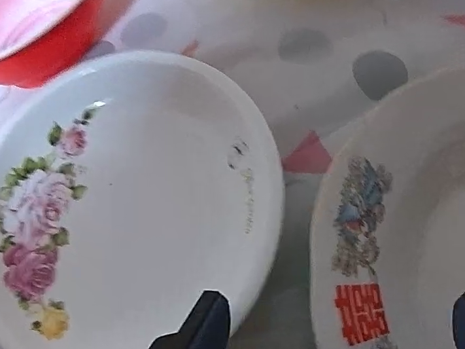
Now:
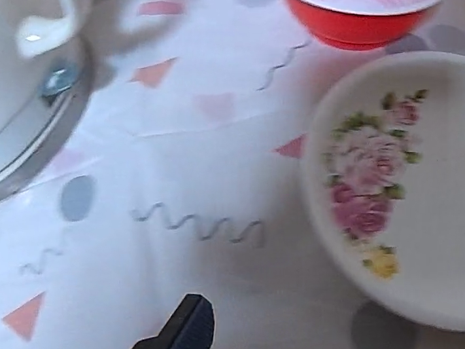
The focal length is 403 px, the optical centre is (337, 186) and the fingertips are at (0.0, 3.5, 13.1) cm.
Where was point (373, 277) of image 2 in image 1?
[36, 340]
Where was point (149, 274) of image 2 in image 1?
out of view
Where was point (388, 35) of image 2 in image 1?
[65, 55]
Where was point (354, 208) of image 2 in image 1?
[26, 267]
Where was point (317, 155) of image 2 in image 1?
out of view
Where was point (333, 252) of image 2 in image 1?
out of view
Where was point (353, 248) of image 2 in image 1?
[23, 313]
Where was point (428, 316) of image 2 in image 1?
out of view
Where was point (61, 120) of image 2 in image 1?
out of view
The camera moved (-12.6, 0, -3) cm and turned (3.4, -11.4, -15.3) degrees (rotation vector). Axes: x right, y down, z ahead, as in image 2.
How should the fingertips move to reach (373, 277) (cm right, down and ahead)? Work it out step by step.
In image 1: (36, 340)
Lens distortion: too large to triangulate
Estimated depth ~ 17.0 cm
Right of the camera = (x - centre x) * depth / focal length = (373 - 337) * 17.0 / 403 = 1.5 cm
Down from the camera = (y - centre y) * depth / focal length = (277 - 186) * 17.0 / 403 = 3.8 cm
Offset = (right, down, depth) - fingertips = (1.5, 3.8, 17.0) - (0.0, 3.5, 13.1) = (1.5, 0.3, 3.9) cm
Between the fingers? no
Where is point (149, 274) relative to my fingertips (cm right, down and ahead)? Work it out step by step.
In image 1: out of view, so can't triangulate
Estimated depth ~ 17.5 cm
Right of the camera ~ -9.1 cm
Down from the camera ~ 4.2 cm
Offset = (right, down, depth) - fingertips = (-9.1, 4.2, 17.5) - (0.0, 3.5, 13.1) = (-9.1, 0.7, 4.4) cm
Between the fingers? no
